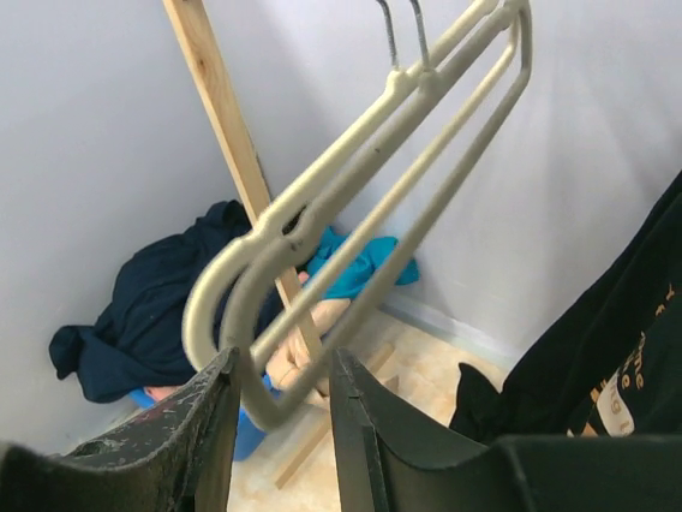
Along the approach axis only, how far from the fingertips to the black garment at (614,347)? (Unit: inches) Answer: roughly 5.4 in
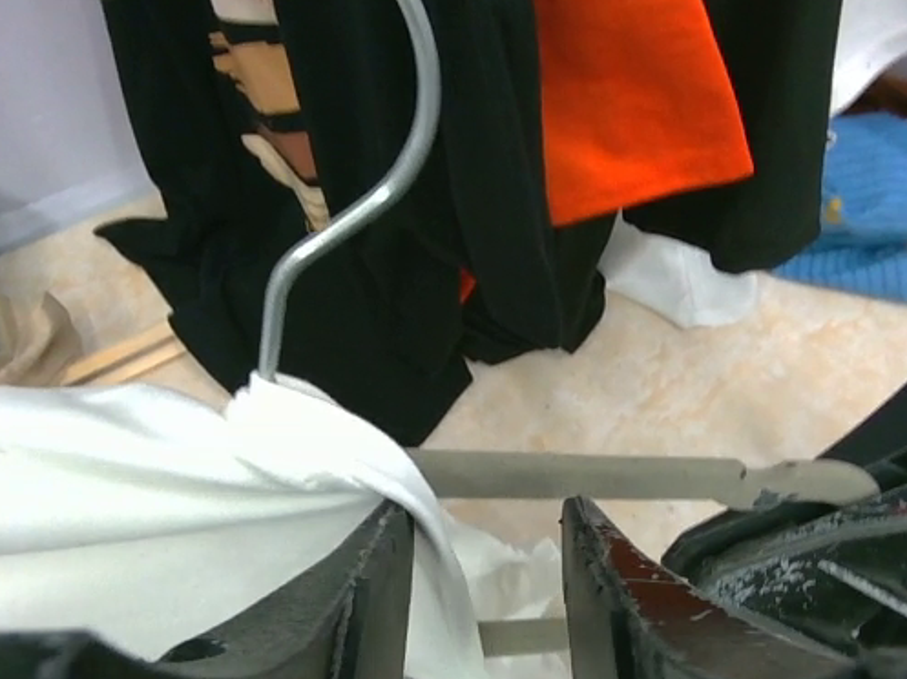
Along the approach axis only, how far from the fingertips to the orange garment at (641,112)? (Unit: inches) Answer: roughly 9.6 in
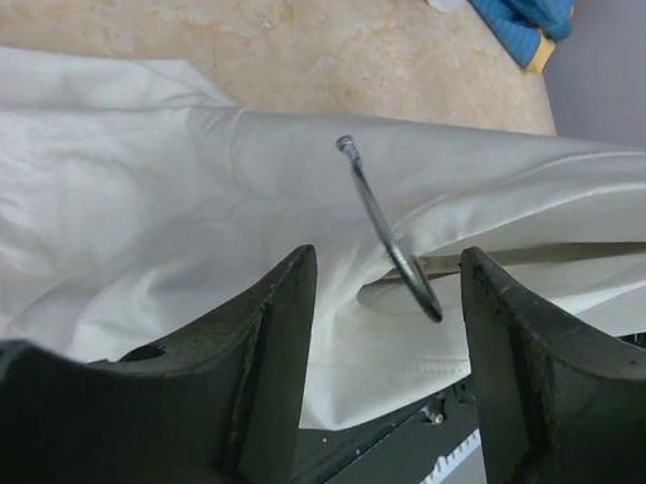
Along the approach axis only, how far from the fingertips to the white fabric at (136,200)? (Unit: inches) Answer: roughly 2.9 in
